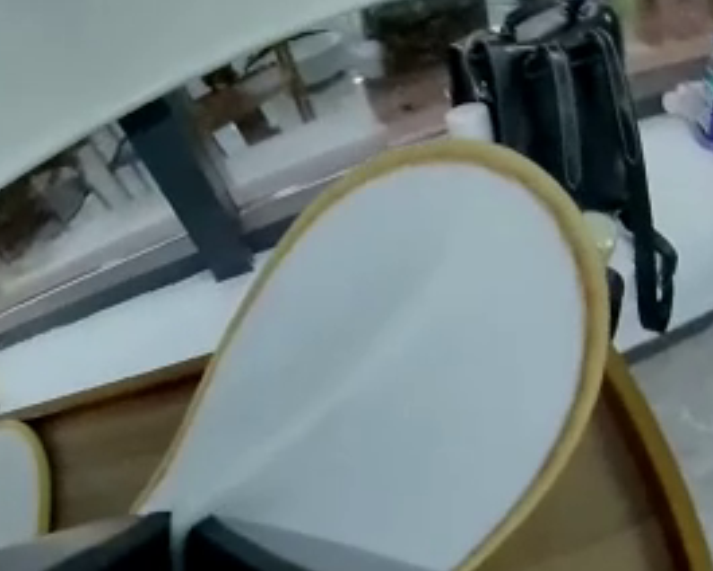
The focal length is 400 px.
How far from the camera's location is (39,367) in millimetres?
667

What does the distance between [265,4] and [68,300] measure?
2.303 feet

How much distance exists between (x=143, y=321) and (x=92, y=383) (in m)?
0.160

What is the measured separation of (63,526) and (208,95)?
32.30 inches

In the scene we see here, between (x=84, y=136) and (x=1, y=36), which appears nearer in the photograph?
(x=1, y=36)

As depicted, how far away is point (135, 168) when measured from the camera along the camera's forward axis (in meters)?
0.800

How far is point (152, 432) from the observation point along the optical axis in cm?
23.8

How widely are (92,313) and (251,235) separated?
0.395m

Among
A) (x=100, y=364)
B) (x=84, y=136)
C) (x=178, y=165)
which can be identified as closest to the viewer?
(x=84, y=136)

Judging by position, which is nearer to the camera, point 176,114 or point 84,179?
point 176,114

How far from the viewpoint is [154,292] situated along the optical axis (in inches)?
29.61

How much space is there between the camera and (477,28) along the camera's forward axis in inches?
32.12

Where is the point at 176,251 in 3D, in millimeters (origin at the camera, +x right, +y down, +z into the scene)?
(-347, -72, 752)

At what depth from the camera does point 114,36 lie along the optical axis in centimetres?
37.9

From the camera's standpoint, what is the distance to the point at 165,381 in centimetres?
25.1

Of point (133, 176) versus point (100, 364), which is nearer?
point (100, 364)

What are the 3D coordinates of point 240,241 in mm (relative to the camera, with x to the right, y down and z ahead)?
(-195, -80, 695)

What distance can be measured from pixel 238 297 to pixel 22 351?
1.815 ft

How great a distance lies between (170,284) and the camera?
759 millimetres

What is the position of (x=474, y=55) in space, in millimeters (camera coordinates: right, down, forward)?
(175, -302, 550)

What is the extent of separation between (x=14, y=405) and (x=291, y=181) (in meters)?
0.761

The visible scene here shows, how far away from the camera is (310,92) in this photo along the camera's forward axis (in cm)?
86.7

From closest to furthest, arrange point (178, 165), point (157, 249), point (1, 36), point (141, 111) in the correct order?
point (1, 36)
point (141, 111)
point (178, 165)
point (157, 249)
